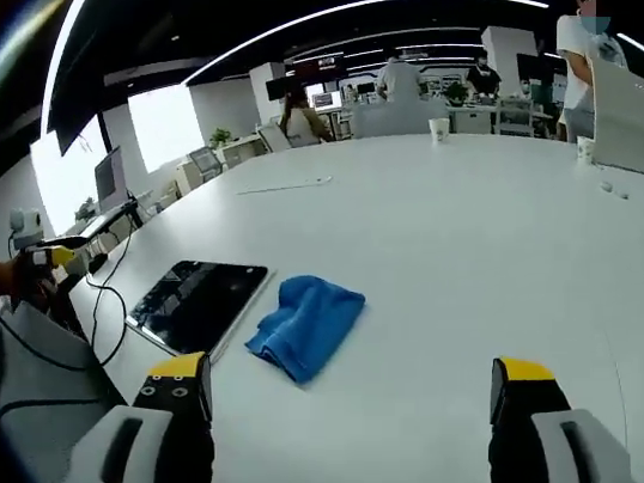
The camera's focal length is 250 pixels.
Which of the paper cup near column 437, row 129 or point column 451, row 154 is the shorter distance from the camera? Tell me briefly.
point column 451, row 154
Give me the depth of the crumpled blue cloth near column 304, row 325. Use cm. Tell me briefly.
About 20.8 centimetres.
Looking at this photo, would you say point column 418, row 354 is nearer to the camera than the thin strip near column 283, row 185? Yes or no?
Yes.
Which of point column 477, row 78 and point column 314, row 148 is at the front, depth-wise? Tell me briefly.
Looks like point column 314, row 148.
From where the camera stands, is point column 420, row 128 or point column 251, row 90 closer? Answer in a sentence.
It looks like point column 420, row 128 is nearer.
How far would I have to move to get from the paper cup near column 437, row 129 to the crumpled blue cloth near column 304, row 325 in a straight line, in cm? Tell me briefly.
Somewhere around 81.4 centimetres.
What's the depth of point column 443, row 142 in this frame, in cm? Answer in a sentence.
I'd estimate 77.2 centimetres.
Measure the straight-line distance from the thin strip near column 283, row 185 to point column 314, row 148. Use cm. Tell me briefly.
Estimated: 54.7 centimetres.
